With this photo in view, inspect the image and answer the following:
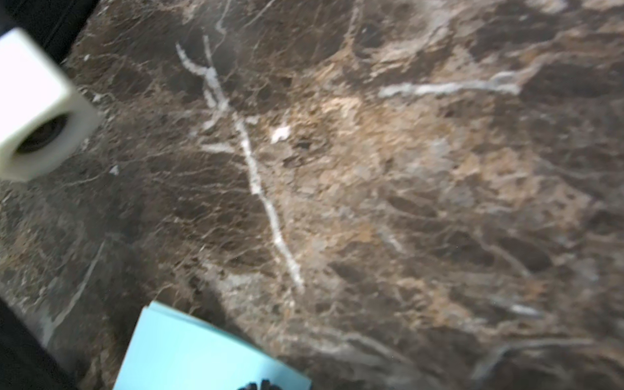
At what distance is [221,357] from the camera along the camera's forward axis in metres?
0.098

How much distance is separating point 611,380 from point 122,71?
10.26 inches

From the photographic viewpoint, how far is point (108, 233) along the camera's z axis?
0.497ft

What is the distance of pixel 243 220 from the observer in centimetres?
13.0

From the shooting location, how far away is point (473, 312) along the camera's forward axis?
95 mm

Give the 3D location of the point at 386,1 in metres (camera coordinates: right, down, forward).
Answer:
(0.030, -0.077, 0.155)

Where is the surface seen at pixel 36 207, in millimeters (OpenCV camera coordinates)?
(-173, 7, 183)

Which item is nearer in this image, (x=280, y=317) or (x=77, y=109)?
(x=77, y=109)

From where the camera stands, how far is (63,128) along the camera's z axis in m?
0.079

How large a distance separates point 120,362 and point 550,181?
6.10 inches

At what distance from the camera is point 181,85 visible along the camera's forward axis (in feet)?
0.598

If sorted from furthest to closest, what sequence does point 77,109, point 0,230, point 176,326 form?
1. point 0,230
2. point 176,326
3. point 77,109

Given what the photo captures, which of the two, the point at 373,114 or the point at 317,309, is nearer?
the point at 317,309

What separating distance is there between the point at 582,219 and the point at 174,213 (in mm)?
137

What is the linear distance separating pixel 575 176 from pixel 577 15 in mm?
54

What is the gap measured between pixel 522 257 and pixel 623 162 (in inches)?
1.33

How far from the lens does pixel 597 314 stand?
8.9cm

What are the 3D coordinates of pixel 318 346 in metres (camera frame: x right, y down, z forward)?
(0.001, 0.043, 0.102)

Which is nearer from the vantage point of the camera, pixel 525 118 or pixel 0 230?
pixel 525 118

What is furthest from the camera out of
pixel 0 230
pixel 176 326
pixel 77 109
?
pixel 0 230

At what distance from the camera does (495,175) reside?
0.357 feet

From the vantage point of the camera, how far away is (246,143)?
0.146m

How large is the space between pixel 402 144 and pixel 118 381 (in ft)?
0.394
